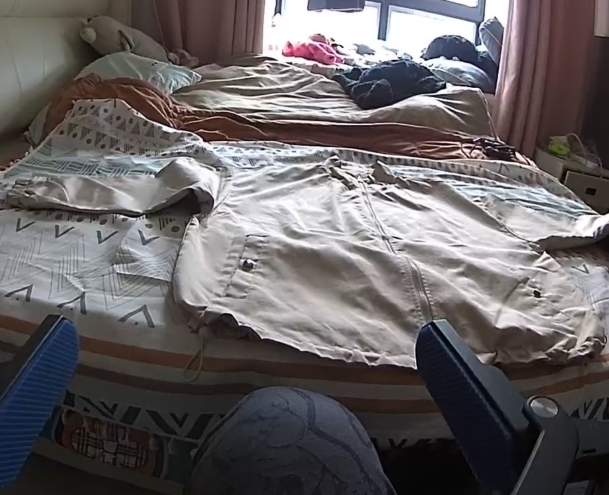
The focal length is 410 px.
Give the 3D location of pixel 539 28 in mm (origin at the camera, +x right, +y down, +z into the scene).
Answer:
(1232, -1025, 1600)

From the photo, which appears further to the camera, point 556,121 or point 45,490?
point 556,121

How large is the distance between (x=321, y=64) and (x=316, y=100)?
428 millimetres

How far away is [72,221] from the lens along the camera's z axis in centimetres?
61.2

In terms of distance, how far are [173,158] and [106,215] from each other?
1.275 ft

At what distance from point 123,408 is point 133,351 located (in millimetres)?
86

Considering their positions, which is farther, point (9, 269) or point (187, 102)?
point (187, 102)

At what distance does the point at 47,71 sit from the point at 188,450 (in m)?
1.258

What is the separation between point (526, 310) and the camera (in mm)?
548

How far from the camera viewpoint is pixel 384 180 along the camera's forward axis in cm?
99.7

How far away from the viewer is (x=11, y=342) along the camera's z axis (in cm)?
38.1

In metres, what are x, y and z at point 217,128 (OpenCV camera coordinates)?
(-0.258, -0.357, 1.183)

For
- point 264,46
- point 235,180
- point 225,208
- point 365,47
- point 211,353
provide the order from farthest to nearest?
point 365,47 → point 264,46 → point 235,180 → point 225,208 → point 211,353

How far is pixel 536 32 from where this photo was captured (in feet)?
5.282

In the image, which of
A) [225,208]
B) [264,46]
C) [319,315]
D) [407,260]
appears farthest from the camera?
[264,46]

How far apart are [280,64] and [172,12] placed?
0.603 metres

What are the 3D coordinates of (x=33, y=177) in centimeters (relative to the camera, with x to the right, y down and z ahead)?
(-55.7, -13.5, 70.8)

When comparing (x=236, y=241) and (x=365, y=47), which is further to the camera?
(x=365, y=47)

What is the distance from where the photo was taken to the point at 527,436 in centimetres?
7.2

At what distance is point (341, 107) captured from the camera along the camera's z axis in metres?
1.523

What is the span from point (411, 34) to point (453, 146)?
1.681m

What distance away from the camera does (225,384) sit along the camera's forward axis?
405mm

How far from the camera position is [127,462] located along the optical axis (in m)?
0.478
